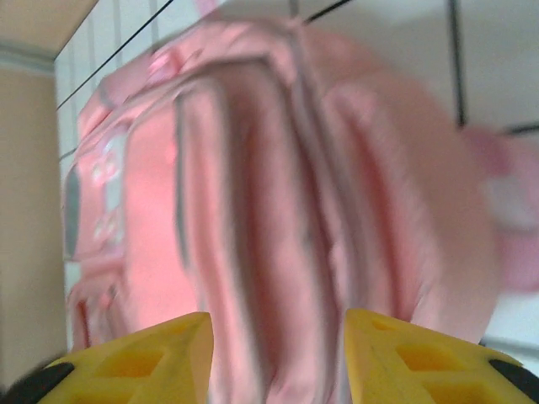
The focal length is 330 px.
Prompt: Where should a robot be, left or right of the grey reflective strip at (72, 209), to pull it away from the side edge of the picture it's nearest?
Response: right

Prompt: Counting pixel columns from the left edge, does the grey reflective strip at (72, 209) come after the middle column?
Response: no

